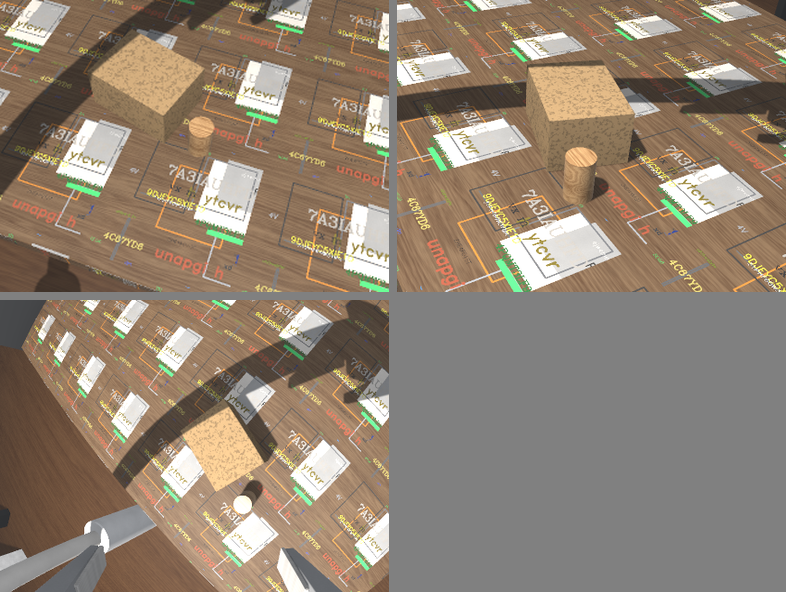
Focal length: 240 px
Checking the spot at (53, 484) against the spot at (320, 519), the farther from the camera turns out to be the spot at (53, 484).
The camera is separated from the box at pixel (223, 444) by 0.369 metres.
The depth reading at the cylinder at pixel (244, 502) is 0.372 metres.
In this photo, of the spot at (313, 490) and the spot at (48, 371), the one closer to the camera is the spot at (313, 490).
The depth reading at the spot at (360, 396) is 0.341 metres.
